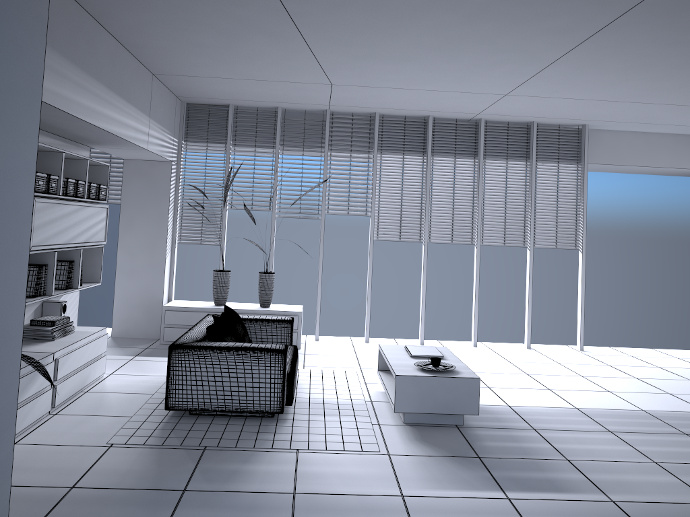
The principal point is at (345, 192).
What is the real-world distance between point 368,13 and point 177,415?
3334 millimetres

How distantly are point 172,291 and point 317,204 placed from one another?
2.19m

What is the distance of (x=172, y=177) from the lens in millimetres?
7587

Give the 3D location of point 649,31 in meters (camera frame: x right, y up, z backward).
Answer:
(2.27, 1.20, -4.43)

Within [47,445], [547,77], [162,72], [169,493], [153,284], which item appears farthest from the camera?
[153,284]

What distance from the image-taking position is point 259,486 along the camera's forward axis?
11.0 feet

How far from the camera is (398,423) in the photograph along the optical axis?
180 inches

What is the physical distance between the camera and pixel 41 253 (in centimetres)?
499

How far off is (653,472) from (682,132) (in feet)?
19.4

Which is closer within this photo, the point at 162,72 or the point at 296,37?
the point at 296,37

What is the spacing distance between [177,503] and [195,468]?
454mm

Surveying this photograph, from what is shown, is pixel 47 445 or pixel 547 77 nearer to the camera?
pixel 47 445

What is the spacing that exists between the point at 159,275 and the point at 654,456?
5.61 metres

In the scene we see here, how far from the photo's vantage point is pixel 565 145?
26.9ft

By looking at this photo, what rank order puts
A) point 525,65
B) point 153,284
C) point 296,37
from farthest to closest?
point 153,284, point 525,65, point 296,37

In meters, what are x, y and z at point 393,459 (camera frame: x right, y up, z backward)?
(0.32, -1.73, -3.85)

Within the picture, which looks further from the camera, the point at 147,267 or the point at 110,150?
the point at 147,267

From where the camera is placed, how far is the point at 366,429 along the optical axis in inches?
173

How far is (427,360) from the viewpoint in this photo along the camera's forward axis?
5.06 meters

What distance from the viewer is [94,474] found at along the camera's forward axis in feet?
11.2

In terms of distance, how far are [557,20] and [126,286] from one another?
5.80 m

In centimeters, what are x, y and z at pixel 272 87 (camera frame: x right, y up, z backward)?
(-83, 121, -684)

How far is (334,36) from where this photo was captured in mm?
4887
